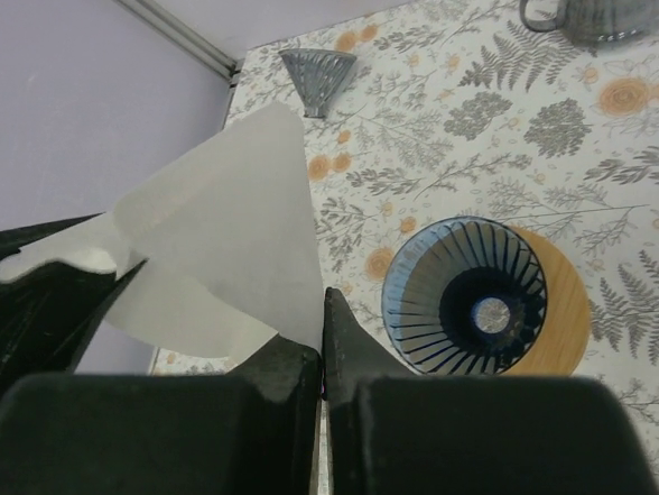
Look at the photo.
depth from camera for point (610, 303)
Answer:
0.368 metres.
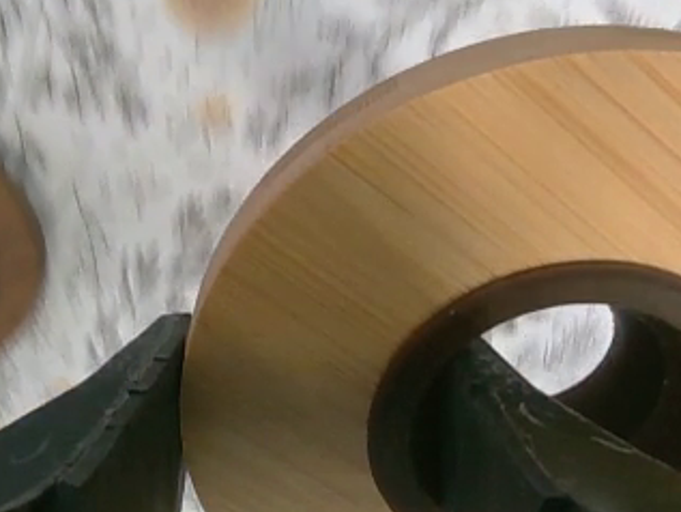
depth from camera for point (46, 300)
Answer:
0.363 metres.
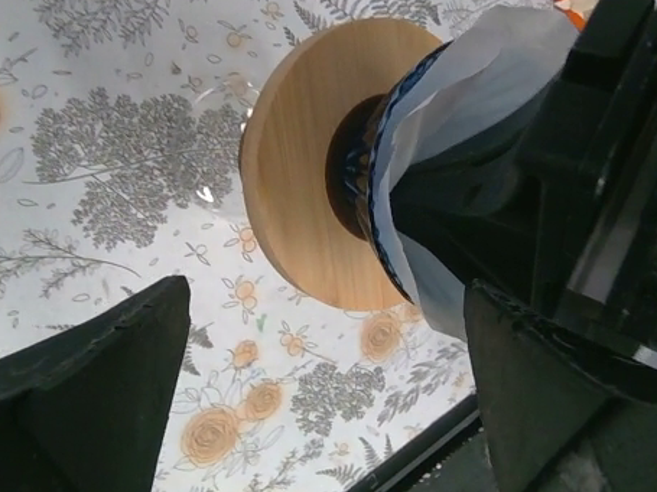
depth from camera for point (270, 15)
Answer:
0.341 metres.
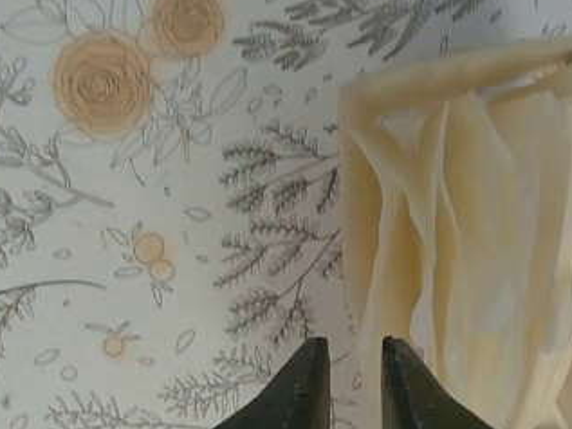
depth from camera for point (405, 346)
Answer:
0.134 metres.
